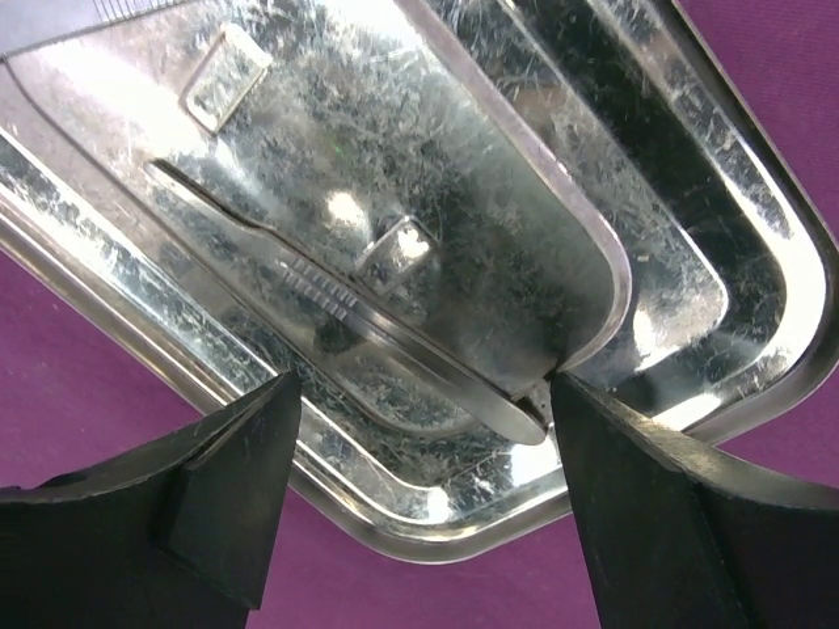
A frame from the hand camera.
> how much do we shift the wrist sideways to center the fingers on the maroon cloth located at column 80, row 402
Left 13.0 cm.
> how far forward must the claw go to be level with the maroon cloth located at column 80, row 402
1.7 cm.
